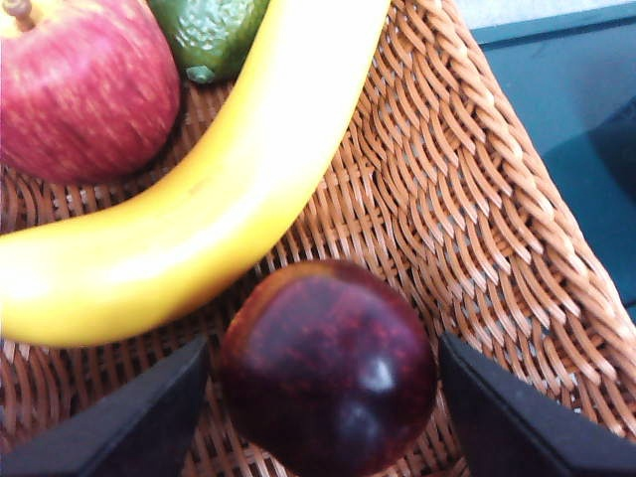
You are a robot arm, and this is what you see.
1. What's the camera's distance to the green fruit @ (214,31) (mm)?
158 mm from the camera.
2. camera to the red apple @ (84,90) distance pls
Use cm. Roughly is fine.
13 cm or so.
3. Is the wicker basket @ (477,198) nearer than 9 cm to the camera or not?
No
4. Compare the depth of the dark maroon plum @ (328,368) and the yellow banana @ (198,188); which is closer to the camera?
The dark maroon plum is nearer the lens.
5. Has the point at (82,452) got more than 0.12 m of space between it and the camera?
No
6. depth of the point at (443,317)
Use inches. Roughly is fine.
Somewhere near 7 in.
